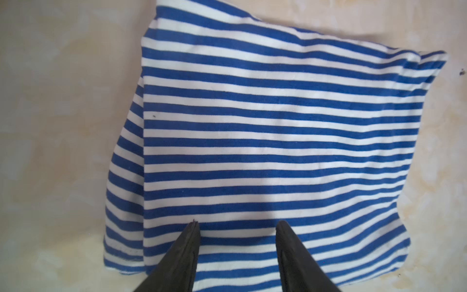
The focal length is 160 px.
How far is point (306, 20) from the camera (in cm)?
11.7
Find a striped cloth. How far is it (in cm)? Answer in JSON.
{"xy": [270, 130], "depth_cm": 10.3}
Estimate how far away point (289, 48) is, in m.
0.101
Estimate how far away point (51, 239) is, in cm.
10.1
